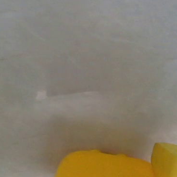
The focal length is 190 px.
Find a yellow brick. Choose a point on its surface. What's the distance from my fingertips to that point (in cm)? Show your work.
Where the fingertips would meet: at (72, 152), depth: about 9.3 cm
Yellow brick: at (104, 173), depth: about 8.5 cm
Ahead = object depth - fingertip depth = 8.5 - 9.3 = -0.8 cm
Right of the fingertips: about 1.5 cm
Down from the fingertips: about 0.6 cm
Total distance = sqrt(ahead^2 + right^2 + down^2) = sqrt((-0.8)^2 + 1.5^2 + 0.6^2) = 1.8 cm
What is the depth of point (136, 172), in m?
0.089
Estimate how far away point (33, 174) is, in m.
0.106
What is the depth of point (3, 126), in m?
0.087
